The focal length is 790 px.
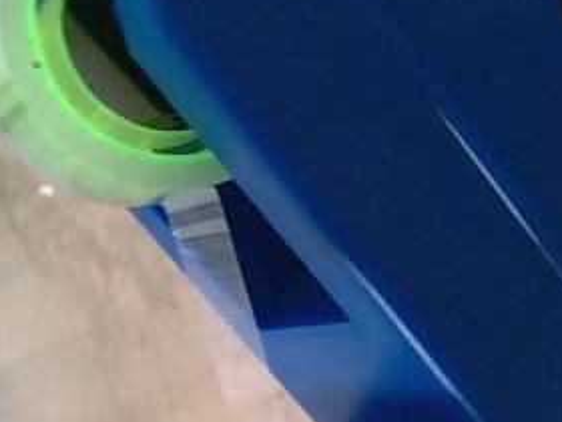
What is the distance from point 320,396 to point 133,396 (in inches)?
11.79

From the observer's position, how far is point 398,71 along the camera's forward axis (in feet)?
0.33

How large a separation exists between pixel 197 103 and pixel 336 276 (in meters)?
0.03

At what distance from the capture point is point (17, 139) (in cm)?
10.4

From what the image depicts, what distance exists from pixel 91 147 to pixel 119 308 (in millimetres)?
289

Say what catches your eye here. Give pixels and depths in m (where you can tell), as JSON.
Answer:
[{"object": "green roll", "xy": [87, 59], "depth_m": 0.099}, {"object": "clear tape strip", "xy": [257, 402]}]

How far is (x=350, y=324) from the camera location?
107 mm

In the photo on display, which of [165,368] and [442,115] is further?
[165,368]

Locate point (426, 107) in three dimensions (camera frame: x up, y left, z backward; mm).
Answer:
(13, -19, -102)

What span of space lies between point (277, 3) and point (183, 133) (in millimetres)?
21

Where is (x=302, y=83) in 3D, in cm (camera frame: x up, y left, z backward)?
(1.5, -0.3, -9.5)

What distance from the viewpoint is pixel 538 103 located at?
109mm

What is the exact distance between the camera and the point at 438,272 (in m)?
0.10

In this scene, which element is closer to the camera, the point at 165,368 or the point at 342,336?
the point at 342,336

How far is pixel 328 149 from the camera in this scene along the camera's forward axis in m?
0.10

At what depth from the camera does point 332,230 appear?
0.314 feet

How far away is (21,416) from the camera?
76.8cm
